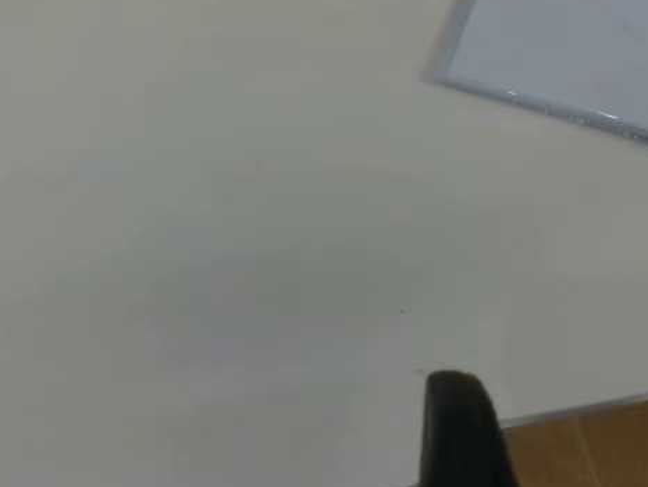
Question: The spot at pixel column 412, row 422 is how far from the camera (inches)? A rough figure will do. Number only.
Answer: 18

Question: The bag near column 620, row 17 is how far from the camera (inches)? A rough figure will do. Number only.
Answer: 23

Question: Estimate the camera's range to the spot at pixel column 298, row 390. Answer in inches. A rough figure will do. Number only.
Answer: 19

